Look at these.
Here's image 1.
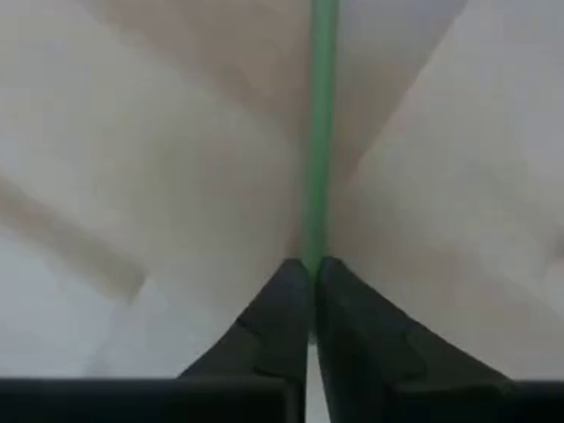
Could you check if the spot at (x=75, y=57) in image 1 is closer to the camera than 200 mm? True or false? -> True
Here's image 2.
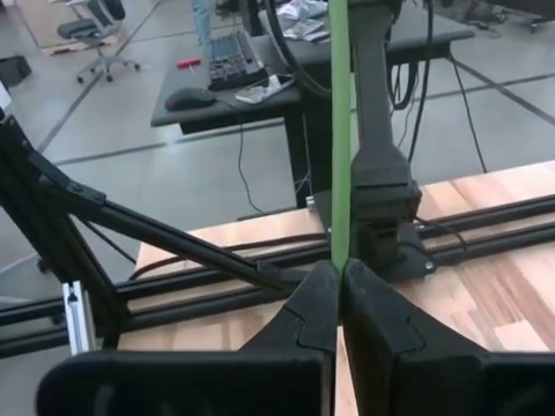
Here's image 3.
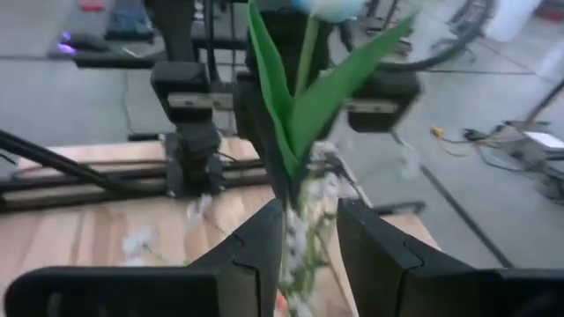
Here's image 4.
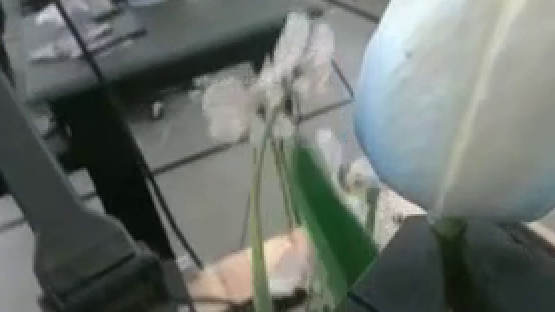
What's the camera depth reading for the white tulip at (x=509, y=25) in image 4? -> 82 mm
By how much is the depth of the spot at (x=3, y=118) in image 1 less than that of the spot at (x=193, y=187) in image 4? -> 2656 mm
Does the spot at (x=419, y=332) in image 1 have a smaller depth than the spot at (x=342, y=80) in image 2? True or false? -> True
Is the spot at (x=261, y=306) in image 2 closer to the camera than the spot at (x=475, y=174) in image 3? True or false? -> True
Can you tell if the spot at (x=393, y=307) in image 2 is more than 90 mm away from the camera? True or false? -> False
